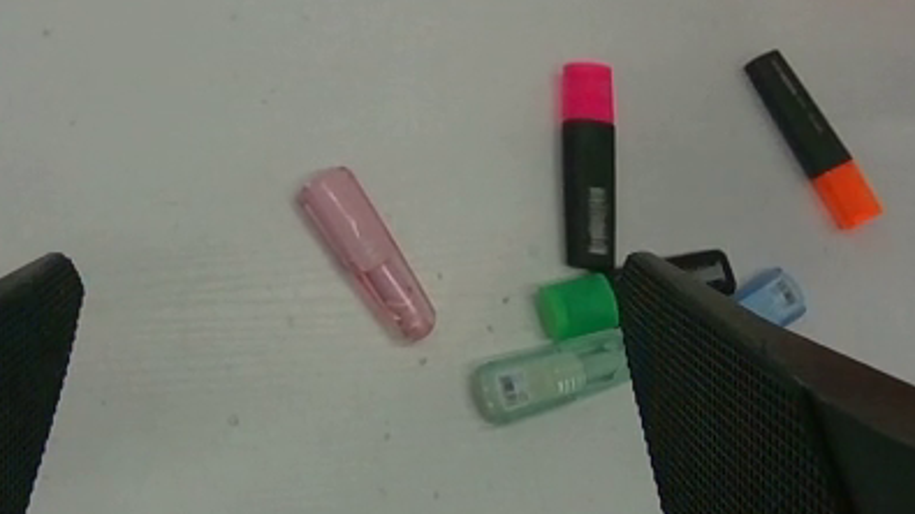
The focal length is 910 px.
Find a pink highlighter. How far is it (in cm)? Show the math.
Position in the image: (334, 200)
Opposite edges: (317, 174), (420, 339)
Apparent size = sqrt((420 - 317)**2 + (339 - 174)**2) = 195 px
Actual size ~ 8.6 cm
Distance = focal length * actual size / apparent size = 910 * 8.6 / 195 = 40.1 cm
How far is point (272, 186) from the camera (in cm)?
40.6
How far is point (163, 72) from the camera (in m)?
0.411
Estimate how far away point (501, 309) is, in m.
0.416
